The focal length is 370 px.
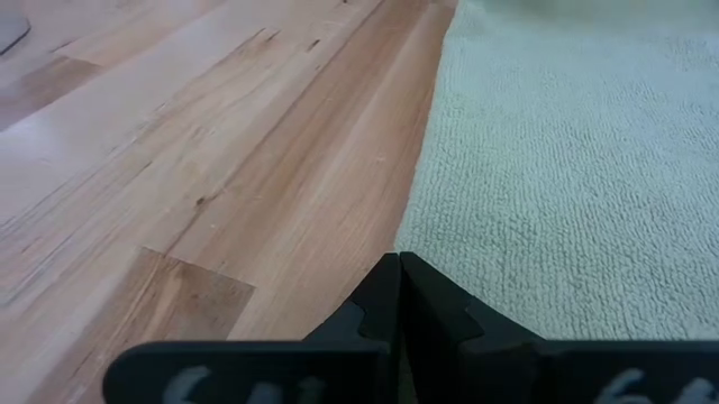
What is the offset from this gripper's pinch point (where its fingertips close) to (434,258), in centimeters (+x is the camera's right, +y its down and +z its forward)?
(1.3, -0.2, 0.7)

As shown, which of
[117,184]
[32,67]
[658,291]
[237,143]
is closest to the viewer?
[658,291]

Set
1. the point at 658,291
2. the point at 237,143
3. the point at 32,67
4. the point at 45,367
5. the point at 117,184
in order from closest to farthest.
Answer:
the point at 45,367 → the point at 658,291 → the point at 117,184 → the point at 237,143 → the point at 32,67

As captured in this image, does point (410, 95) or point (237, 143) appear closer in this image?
point (237, 143)

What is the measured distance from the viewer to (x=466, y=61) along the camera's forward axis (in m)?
0.21

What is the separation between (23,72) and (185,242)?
0.15 meters

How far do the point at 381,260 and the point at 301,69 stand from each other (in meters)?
0.14

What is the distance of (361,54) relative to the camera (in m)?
0.21

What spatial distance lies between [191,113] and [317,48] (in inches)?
3.47

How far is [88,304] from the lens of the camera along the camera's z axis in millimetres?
102

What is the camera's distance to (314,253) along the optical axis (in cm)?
11.9

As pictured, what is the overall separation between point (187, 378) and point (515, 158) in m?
0.15

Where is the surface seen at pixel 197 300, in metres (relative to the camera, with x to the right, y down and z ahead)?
(-0.048, 0.028, 0.105)

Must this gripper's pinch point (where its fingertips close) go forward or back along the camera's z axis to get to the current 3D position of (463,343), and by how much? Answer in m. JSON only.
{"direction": "back", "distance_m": 0.053}

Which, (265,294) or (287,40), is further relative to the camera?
(287,40)

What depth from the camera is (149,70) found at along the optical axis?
0.19 metres

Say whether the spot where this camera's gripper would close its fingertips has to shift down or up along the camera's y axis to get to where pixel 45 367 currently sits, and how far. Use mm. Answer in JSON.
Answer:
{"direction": "down", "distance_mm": 22}

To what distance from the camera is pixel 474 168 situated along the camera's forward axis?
0.482 feet

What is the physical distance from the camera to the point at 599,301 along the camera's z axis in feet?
0.35

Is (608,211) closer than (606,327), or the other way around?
(606,327)

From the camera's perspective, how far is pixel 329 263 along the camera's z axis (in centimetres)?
11.7

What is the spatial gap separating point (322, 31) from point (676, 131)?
0.654 ft

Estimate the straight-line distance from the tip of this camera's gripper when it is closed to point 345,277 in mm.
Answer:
16

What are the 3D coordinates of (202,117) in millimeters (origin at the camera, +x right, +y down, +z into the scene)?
(-73, -40, 164)

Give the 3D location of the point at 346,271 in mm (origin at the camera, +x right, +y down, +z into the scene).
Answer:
(-5, 21, 115)

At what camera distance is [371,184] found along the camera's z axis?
0.14 metres

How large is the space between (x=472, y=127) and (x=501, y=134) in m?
0.01
